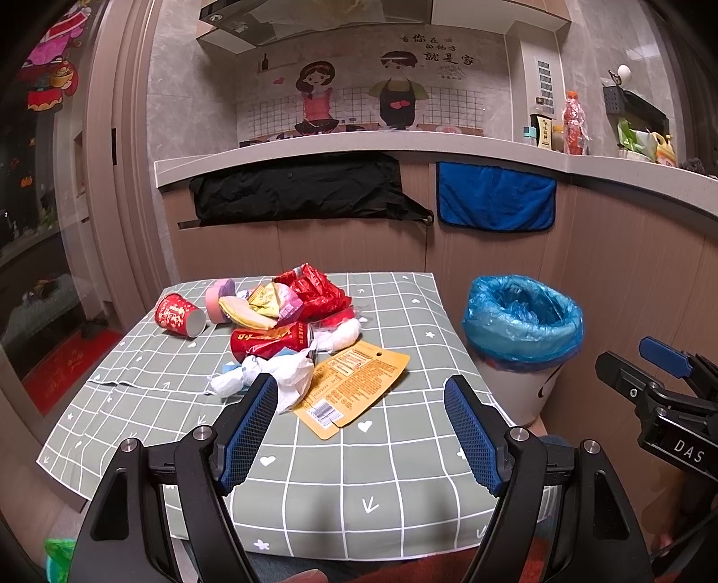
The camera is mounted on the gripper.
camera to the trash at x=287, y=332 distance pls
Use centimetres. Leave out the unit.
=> 32.3
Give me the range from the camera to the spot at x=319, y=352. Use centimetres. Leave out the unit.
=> 38.0
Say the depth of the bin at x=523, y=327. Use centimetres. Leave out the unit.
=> 40.2
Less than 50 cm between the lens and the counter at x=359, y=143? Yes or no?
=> No.
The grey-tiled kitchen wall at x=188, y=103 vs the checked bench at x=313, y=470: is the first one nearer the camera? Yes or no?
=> No.
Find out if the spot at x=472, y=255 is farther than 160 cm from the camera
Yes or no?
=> No.
